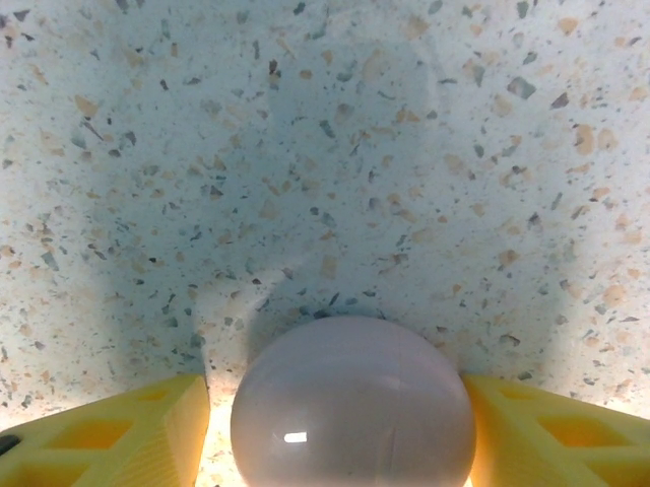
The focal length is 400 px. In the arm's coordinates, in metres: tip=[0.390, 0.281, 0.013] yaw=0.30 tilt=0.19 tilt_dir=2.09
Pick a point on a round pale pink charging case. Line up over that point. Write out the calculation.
Round pale pink charging case: pixel (350, 401)
Going straight down, the gripper lands at: (332, 395)
Gap right in the picture ≈ 0.005 m
Gap up in the picture ≈ 0.011 m
Picture right, in the arm's axes = (cos(yaw), sin(yaw)) = (cos(0.30), sin(0.30)) = (0.955, 0.296)
Picture up, in the arm's axes = (-sin(yaw), cos(yaw)) = (-0.296, 0.955)
Move = gap right × picture right + gap up × picture up = 0.005 × (0.955, 0.296) + 0.011 × (-0.296, 0.955) = (0.002, 0.012) m
Goal = tip + move = (0.390, 0.281) + (0.002, 0.012) = (0.392, 0.293) m
Length of the move = √(0.002² + 0.012²) = 0.012 m
Already lined up (within 0.02 m)? 0.012 < 0.02, so yes
